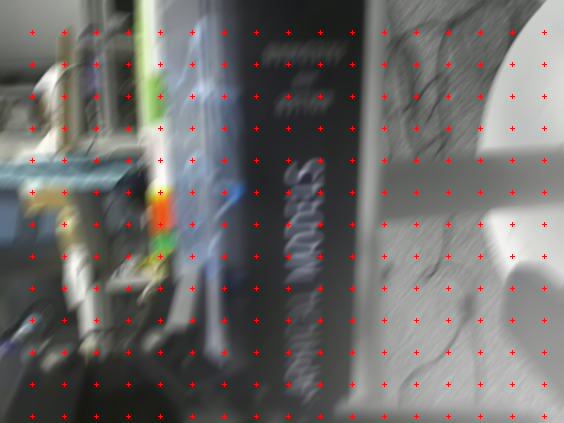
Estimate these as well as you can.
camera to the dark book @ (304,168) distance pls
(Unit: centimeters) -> 14.5
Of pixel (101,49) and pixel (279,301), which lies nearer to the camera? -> pixel (279,301)
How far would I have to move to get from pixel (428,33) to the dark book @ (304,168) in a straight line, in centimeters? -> 143.7
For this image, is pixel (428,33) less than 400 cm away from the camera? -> yes
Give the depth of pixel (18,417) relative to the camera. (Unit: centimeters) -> 8.9
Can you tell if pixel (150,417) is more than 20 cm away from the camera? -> no
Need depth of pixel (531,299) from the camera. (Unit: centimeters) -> 14.6
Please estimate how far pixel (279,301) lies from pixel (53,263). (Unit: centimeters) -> 571.8
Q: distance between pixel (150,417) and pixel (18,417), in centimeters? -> 2.8
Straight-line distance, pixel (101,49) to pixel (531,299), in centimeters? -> 219.9
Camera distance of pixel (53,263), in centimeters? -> 536.1
